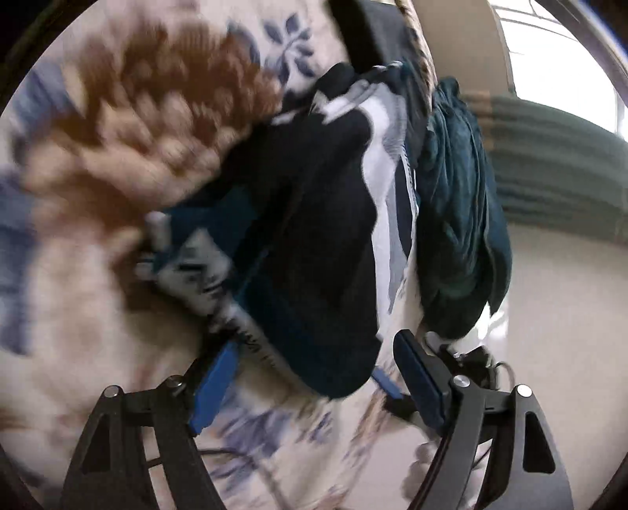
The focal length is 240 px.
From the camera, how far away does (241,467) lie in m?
0.128

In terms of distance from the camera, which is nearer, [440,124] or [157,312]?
[157,312]

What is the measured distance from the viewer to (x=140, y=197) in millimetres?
68

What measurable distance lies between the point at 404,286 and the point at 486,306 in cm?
87.0

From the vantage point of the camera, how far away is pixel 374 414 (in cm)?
56.0

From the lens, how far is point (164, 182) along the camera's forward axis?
7.6 centimetres

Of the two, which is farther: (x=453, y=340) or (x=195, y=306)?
(x=453, y=340)

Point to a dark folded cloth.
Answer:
(373, 36)

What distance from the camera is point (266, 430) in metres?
0.154

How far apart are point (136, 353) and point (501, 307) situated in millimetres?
1395

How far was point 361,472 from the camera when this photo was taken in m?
0.666

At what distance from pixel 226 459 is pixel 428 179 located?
0.613 m

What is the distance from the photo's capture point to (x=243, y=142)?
0.106m

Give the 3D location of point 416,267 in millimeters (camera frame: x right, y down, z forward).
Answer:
(275, 2, 631)

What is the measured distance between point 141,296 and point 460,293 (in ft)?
2.524

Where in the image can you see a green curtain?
(557,169)

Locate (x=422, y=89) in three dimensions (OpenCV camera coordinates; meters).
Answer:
(0.207, -0.349, 0.344)

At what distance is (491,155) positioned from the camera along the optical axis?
1116 millimetres

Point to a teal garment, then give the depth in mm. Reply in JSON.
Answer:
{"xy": [458, 215], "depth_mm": 505}
